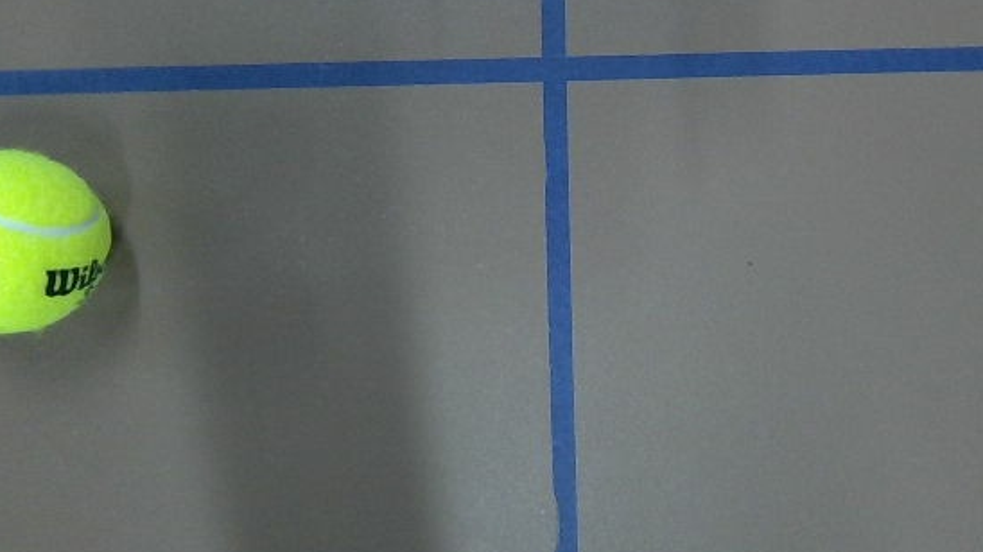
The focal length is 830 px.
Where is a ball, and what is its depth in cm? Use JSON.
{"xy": [45, 221], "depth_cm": 29.0}
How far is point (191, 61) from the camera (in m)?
0.34
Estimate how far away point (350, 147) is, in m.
0.34
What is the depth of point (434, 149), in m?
0.34
